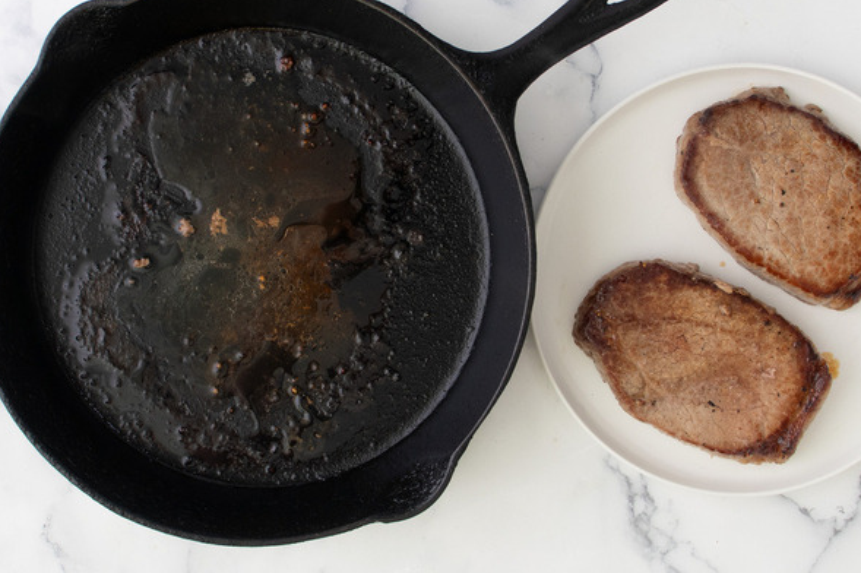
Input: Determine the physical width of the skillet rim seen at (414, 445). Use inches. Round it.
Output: 12
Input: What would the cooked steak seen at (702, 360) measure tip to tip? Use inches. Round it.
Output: 6
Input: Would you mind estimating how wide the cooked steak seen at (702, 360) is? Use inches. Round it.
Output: 4
